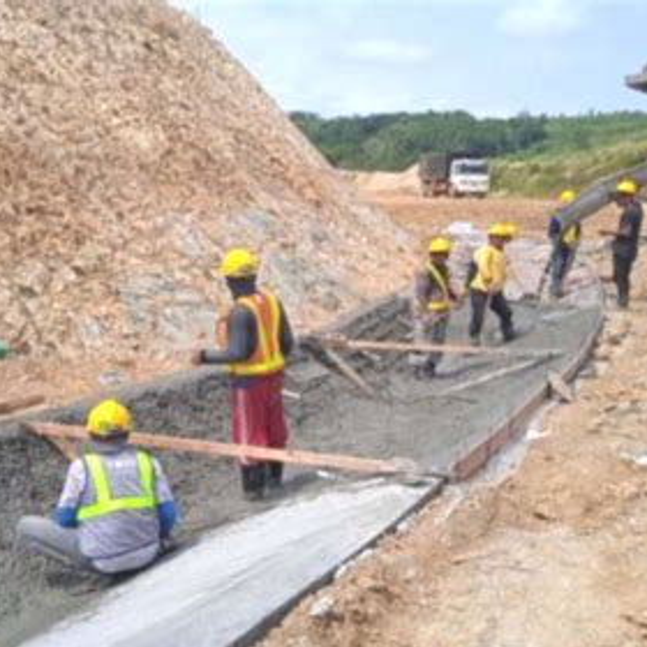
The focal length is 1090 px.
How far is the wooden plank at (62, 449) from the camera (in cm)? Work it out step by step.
Endpoints: (48, 435), (73, 460)
Actual size ≈ 23.7 cm
Size in the image = √((73 − 48)² + (460 − 435)²) = 35 px
Distance = focal length × actual size / size in the image = 1090 × 23.7 / 35 = 738.1 cm
